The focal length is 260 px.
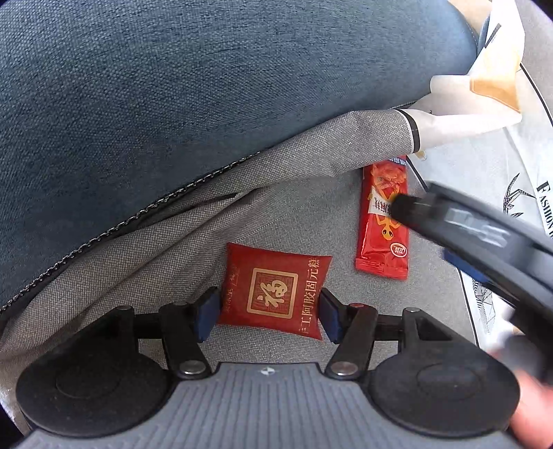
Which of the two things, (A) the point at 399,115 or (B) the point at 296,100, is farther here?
(A) the point at 399,115

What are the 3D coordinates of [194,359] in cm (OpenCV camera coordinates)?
(-2.0, 3.5, 6.2)

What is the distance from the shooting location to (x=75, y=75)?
3.8cm

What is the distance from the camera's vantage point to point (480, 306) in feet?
0.876

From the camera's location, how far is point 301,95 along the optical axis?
10.0 centimetres

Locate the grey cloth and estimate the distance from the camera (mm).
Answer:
(277,207), 184 mm

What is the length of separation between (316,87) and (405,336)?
10.5 cm

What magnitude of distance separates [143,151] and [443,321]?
316mm

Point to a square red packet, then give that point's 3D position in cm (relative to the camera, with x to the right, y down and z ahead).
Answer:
[273, 294], at (0.2, 3.5, 13.7)

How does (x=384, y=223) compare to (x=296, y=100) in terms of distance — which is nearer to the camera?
(x=296, y=100)

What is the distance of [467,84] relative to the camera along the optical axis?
0.136m

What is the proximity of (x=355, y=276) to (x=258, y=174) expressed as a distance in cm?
11.8

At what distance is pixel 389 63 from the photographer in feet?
0.368

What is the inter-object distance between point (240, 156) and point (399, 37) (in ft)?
0.392

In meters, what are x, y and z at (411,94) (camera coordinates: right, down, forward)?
(0.112, -0.108, 0.160)

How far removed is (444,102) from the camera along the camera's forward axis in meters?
0.164

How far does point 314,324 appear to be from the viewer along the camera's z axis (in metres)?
0.131

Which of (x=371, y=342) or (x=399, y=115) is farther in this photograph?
(x=399, y=115)

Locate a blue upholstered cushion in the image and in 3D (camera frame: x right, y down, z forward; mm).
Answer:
[207, 86], at (-19, -43, 67)

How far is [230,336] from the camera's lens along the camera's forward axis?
0.523ft

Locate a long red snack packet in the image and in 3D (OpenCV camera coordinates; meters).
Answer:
(380, 249), at (0.096, 0.016, 0.208)
